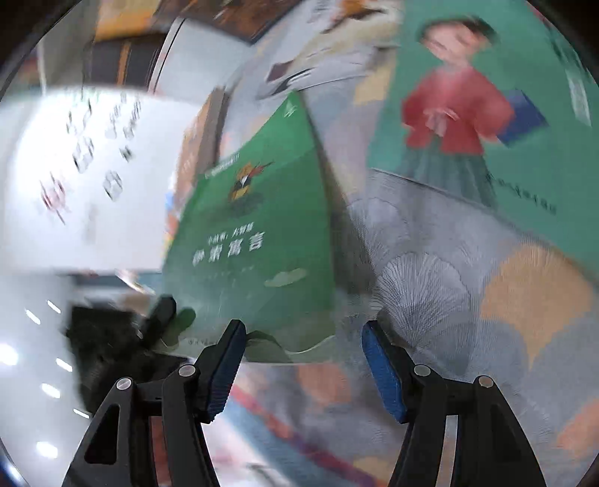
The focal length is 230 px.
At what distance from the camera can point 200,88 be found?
16.94 inches

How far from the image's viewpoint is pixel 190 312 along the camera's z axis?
0.484ft

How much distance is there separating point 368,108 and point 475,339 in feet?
0.393

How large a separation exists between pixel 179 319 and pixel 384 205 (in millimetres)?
152

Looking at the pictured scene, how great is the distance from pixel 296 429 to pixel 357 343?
0.094m

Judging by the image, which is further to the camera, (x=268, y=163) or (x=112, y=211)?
(x=112, y=211)

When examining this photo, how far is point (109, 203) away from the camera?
44.09 inches

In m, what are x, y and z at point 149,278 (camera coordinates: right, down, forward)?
(-1.174, 0.100, 1.505)

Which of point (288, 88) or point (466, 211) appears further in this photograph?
point (288, 88)

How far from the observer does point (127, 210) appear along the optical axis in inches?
47.98

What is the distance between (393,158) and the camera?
9.1cm

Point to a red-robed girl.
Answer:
(486, 112)

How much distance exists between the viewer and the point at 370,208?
101 millimetres

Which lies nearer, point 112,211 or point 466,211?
point 466,211

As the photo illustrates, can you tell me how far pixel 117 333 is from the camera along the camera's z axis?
0.128m

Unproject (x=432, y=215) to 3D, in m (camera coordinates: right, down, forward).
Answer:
(0.051, -0.019, 0.079)

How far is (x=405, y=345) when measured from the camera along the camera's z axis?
0.282ft

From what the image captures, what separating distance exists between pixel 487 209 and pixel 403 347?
0.064m
